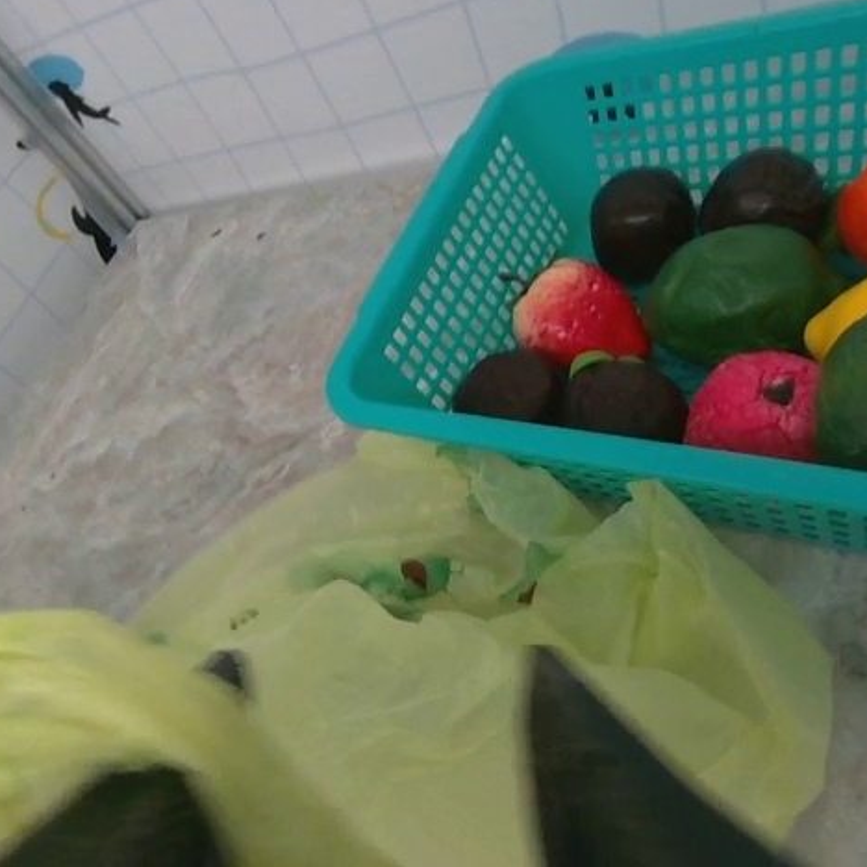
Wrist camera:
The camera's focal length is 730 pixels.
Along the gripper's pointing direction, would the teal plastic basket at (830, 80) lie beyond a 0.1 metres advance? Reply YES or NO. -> YES.
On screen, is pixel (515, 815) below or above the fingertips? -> Below.
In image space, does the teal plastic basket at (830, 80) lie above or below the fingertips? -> Above.
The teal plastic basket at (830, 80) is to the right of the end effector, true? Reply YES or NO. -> YES.
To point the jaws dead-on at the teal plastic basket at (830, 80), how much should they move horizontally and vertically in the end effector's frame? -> Right by 0.217 metres, up by 0.070 metres.
